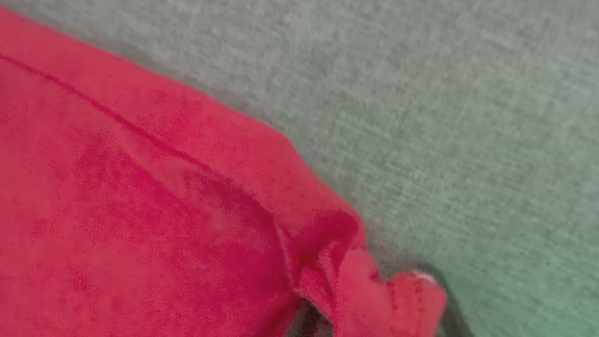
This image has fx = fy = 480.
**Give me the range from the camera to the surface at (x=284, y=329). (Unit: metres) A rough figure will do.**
0.09 m.

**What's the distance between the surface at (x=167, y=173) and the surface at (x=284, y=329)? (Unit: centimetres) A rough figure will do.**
4 cm.

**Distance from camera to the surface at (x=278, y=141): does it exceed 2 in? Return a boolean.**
True

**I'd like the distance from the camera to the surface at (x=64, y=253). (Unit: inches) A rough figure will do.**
4 in.

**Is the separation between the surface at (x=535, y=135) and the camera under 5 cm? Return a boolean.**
False

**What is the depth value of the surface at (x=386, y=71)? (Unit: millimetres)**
91 mm.

